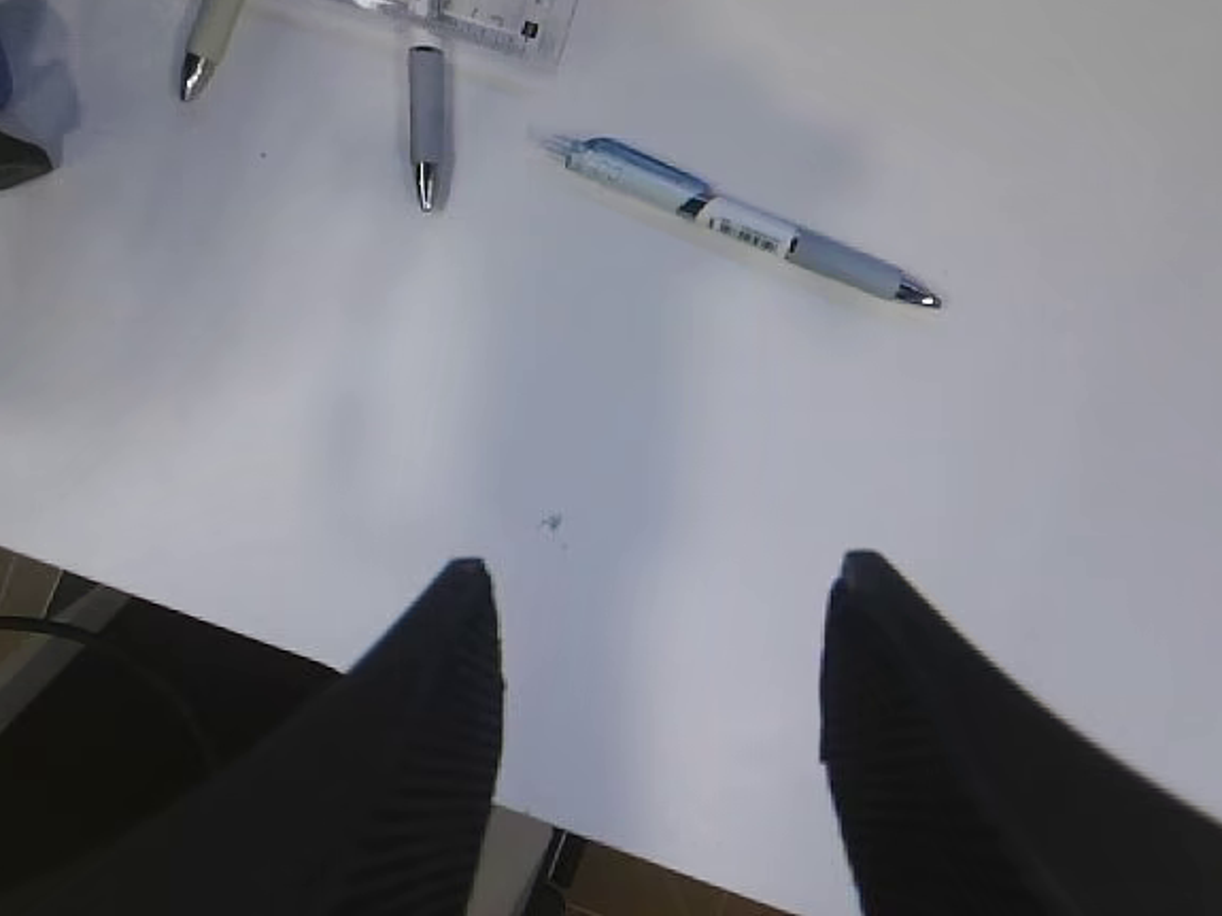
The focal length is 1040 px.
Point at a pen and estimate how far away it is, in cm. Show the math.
Location: (604, 160)
Edges: (552, 136), (936, 307)
Size in pixels = sqrt((936 - 552)^2 + (307 - 136)^2) = 420 px
Real size ≈ 14.6 cm
Distance = focal length * real size / size in pixels = 1040 * 14.6 / 420 = 36.2 cm
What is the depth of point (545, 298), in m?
0.37
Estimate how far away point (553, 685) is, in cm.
36.2
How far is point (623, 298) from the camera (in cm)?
36.6
